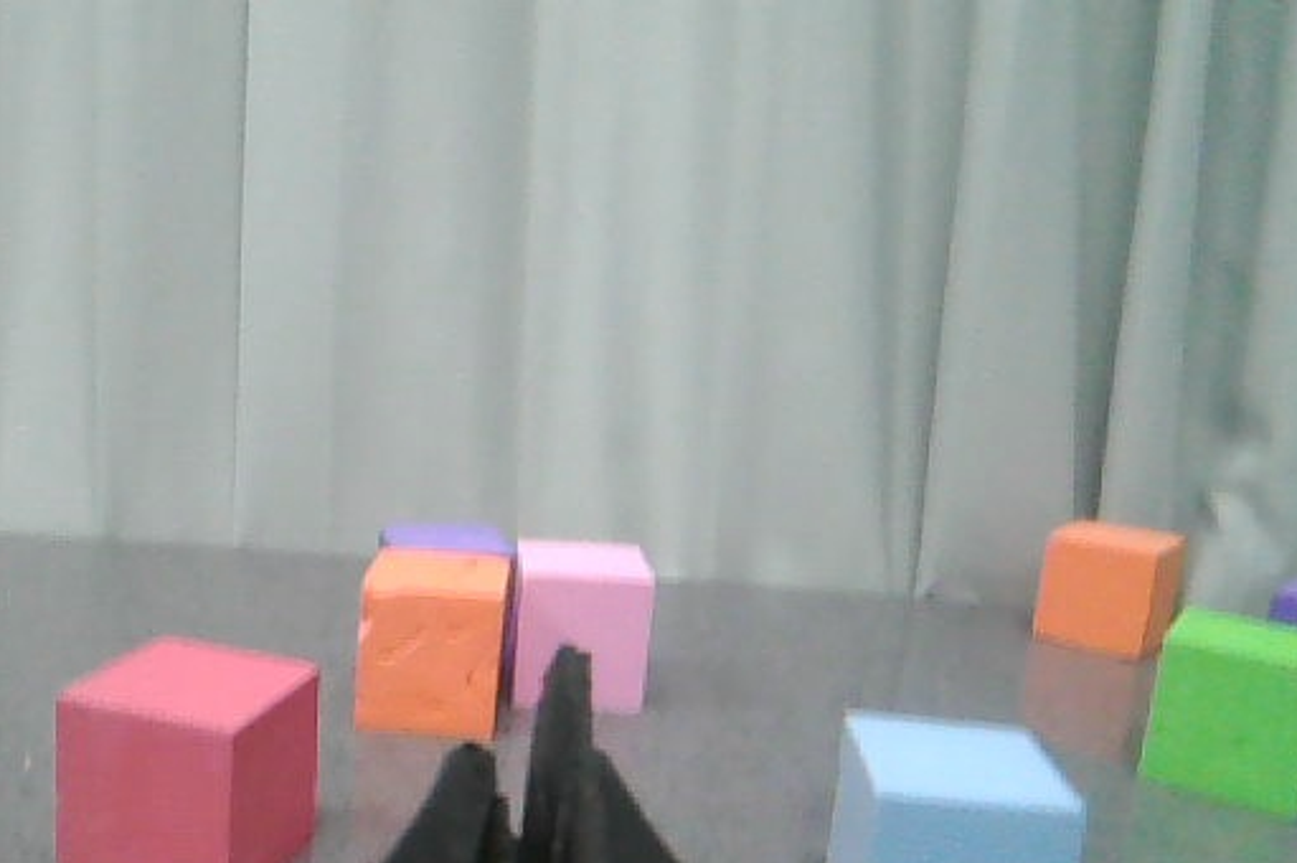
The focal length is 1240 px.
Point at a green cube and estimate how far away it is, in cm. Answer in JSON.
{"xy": [1239, 696], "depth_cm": 50.7}
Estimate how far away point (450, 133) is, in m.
0.742
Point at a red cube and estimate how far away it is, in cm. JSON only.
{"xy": [191, 737], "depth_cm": 36.5}
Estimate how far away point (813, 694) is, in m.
0.611
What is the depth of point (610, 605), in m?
0.554
